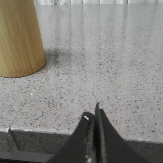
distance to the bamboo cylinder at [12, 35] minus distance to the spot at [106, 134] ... 16.0 cm
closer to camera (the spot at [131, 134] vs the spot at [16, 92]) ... the spot at [131, 134]
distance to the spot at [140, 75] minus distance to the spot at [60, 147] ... 6.5 cm
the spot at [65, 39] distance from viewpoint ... 40.7 cm
